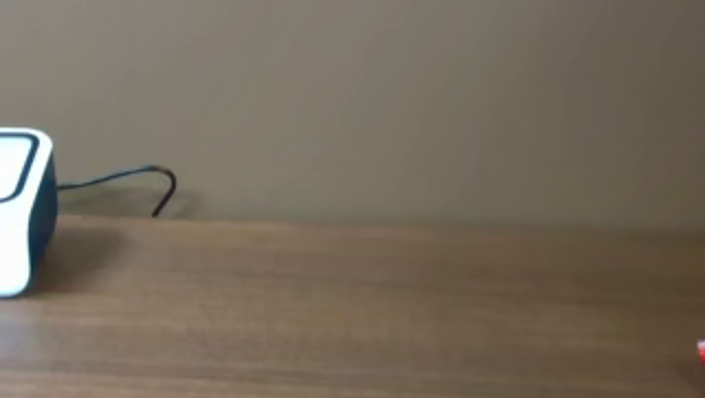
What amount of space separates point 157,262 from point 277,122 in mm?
161

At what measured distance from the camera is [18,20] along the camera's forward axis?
1.889 feet

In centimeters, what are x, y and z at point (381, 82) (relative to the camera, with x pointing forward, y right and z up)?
(61.1, 2.3, 9.7)

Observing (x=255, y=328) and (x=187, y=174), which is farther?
(x=187, y=174)

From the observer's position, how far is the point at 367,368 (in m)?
0.434

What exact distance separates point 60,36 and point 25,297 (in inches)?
8.84

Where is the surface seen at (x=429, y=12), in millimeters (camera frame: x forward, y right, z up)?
(592, 62, 151)

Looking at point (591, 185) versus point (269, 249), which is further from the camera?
point (591, 185)

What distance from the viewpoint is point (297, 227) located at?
24.35 inches

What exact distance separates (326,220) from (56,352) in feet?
0.934

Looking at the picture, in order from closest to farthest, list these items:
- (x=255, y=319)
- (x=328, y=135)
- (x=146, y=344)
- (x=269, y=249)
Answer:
(x=146, y=344), (x=255, y=319), (x=269, y=249), (x=328, y=135)

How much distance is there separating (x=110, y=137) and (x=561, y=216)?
41.1cm

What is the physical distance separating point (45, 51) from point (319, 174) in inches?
9.93

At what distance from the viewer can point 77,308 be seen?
1.557 feet

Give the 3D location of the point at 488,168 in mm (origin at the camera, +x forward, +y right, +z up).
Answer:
(643, 120, 26)

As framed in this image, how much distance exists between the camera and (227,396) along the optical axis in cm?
39.9

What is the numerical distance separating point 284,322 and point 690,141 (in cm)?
40.5

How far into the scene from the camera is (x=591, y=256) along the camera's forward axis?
1.977 feet

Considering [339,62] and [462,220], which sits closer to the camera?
[339,62]

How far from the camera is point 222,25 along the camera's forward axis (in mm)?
586

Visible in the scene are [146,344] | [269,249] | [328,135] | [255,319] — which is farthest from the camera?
[328,135]

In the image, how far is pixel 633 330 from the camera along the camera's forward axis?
49.6 cm

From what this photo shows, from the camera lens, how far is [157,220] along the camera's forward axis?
2.021 feet
